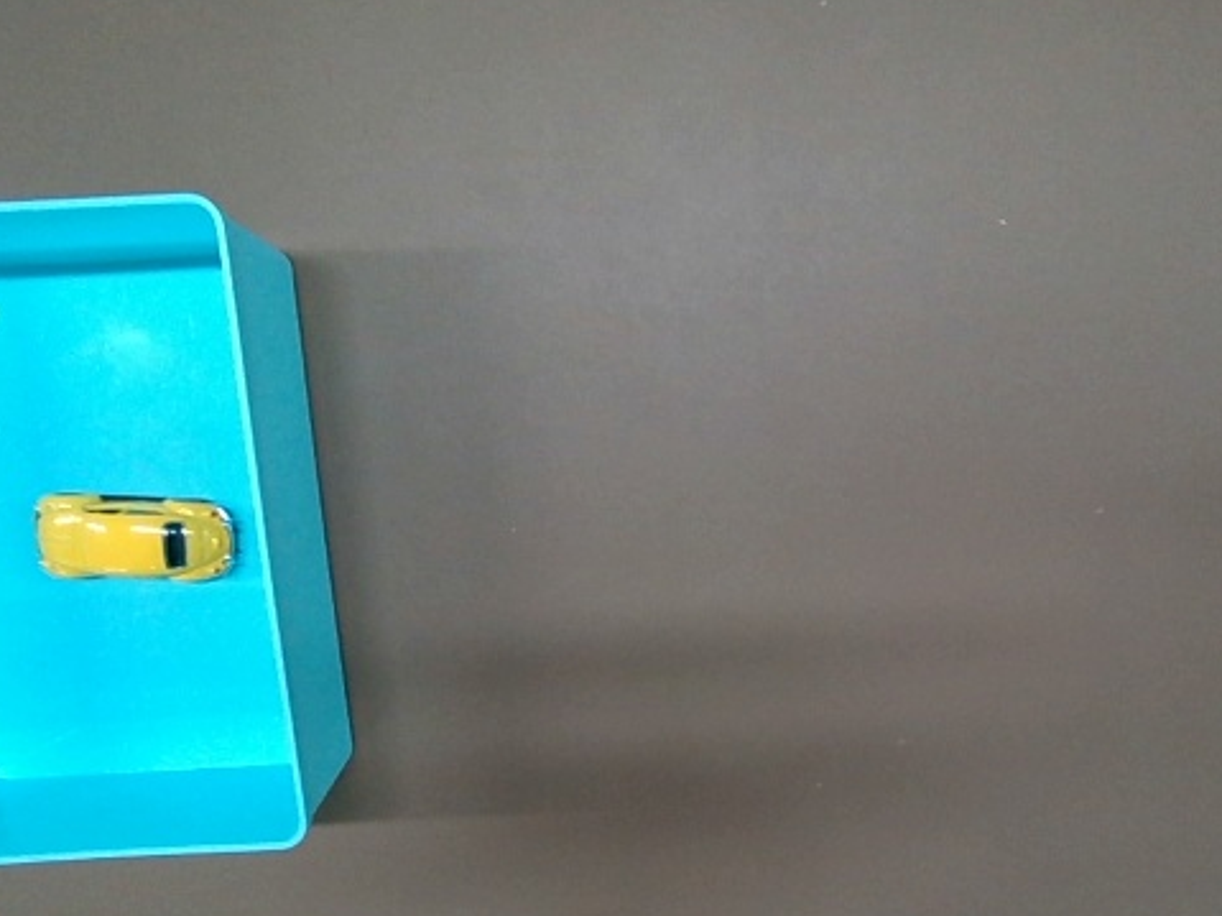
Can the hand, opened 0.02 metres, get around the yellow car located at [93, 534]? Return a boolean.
false
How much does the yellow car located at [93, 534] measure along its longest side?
0.108 metres
